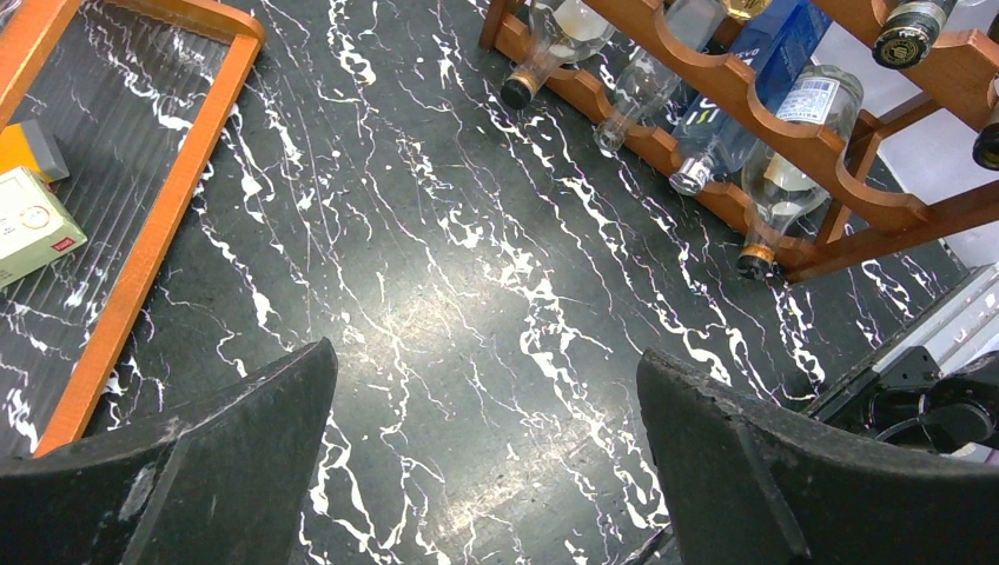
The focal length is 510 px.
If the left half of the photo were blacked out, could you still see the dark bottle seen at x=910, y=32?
Yes.
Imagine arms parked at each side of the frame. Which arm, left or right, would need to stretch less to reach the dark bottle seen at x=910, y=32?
Right.
